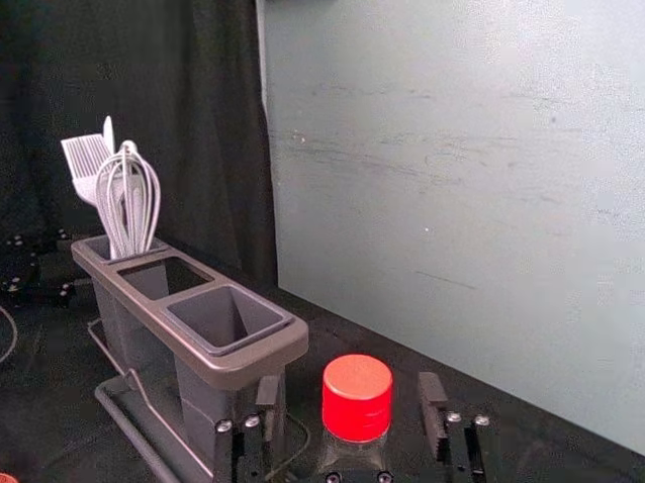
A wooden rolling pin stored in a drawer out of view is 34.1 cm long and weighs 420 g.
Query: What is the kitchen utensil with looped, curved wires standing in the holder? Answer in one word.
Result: Whisk
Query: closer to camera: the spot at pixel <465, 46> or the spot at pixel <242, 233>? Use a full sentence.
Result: For the spot at pixel <465, 46> versus the spot at pixel <242, 233>, closer to the camera is the spot at pixel <465, 46>.
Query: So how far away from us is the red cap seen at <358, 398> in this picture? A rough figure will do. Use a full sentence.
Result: The camera sees the red cap seen at <358, 398> at a depth of 15 centimeters.
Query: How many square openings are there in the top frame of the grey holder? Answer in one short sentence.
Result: There are three openings in the top frame.
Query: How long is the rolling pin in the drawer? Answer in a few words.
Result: 34.1 cm long
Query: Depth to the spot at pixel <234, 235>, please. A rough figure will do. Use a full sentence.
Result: The camera depth at the spot at pixel <234, 235> is 104 centimeters.
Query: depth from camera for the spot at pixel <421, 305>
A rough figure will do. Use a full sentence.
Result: The spot at pixel <421, 305> is at a depth of 82 centimeters.
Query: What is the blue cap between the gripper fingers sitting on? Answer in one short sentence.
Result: The cap between the gripper fingers is red, not blue, and it sits on a clear bottle.
